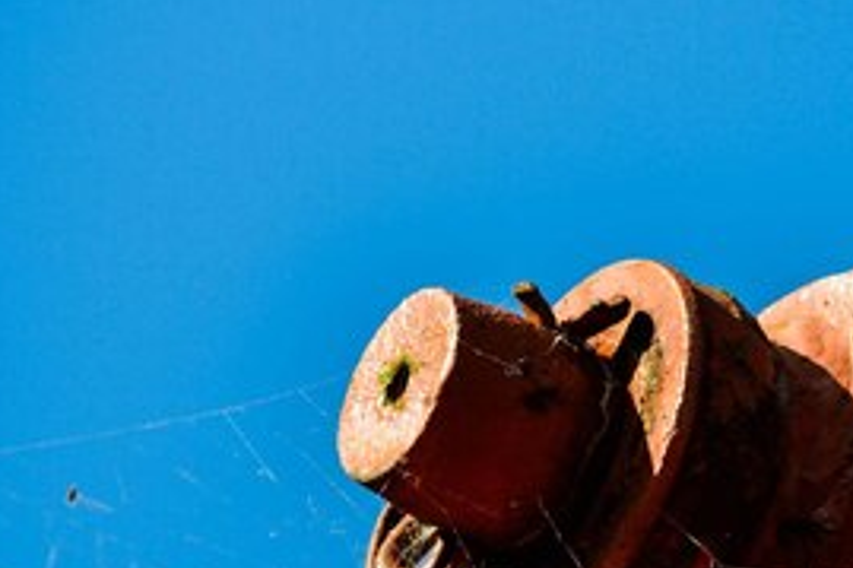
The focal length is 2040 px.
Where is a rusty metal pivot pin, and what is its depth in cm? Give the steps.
Pixel: (470, 417)
Opposite edges: (350, 388), (588, 445)
Apparent size = √((588 − 350)² + (445 − 388)²) = 245 px
Physical size ≈ 2.8 cm
Distance from the camera = focal length × physical size ÷ apparent size = 2040 × 2.8 ÷ 245 = 23.3 cm
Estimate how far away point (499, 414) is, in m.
0.232
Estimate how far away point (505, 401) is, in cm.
23.3
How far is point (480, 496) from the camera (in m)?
0.233
